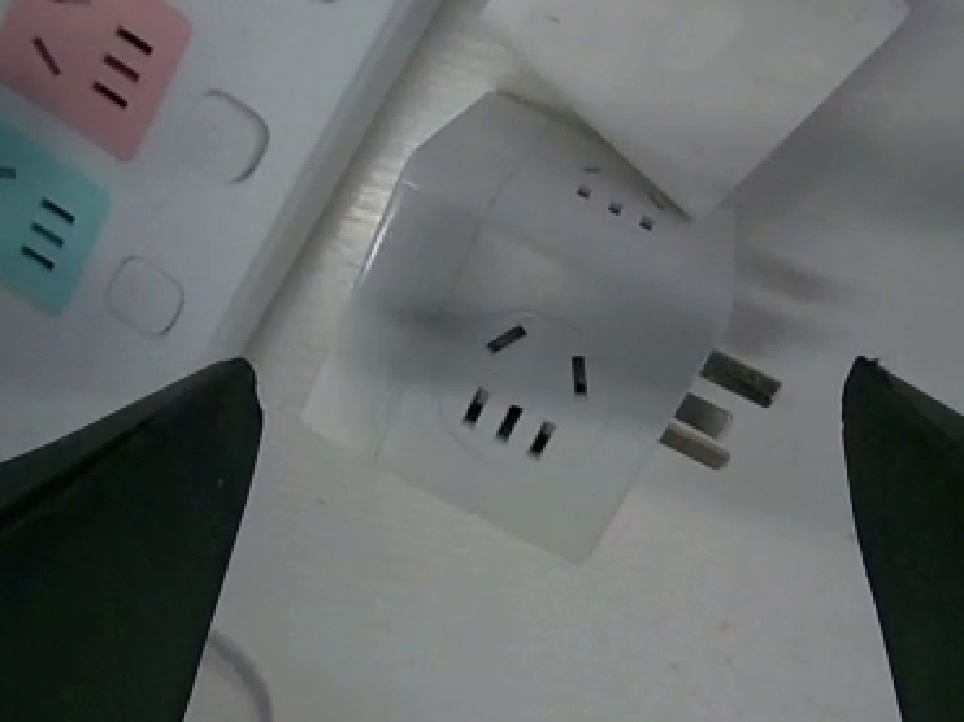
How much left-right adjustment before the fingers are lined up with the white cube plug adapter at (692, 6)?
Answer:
Right: 2.4 cm
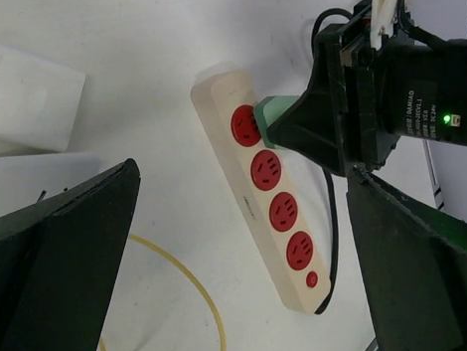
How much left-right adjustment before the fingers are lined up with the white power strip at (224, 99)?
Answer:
Left: 2.4 cm
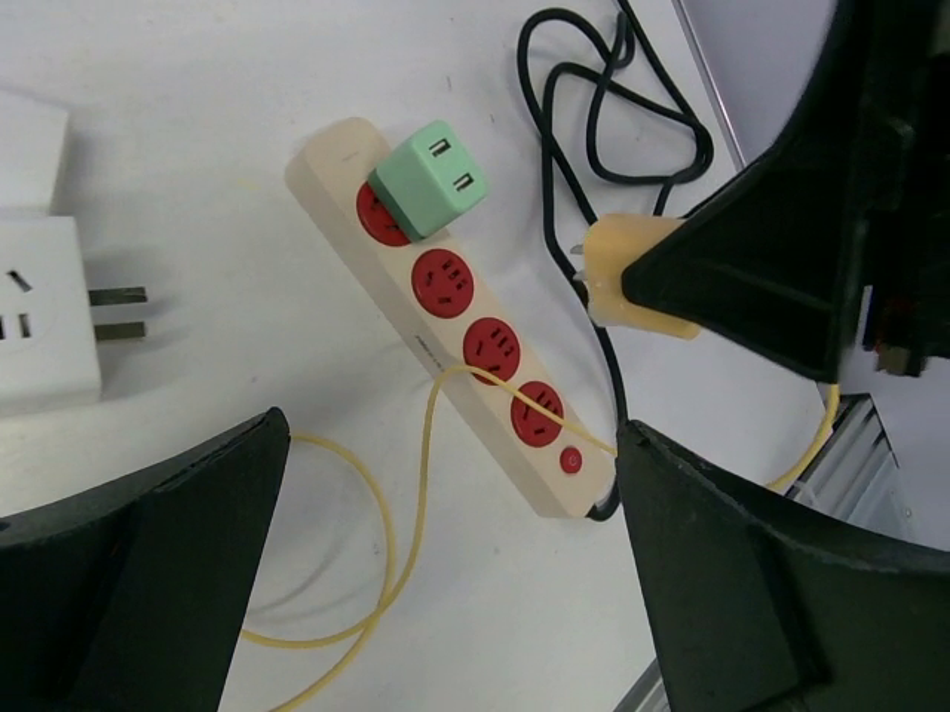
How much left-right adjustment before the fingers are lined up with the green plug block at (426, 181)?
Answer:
Left: 1.6 cm
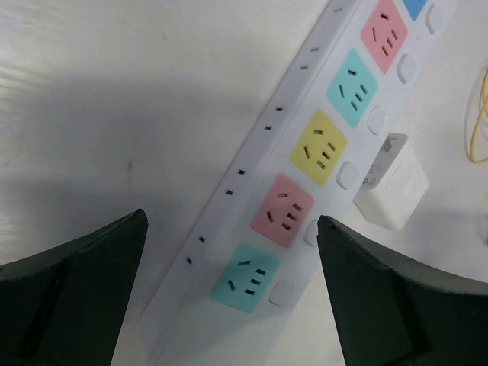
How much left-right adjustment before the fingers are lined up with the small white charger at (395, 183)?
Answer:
Right: 11.6 cm
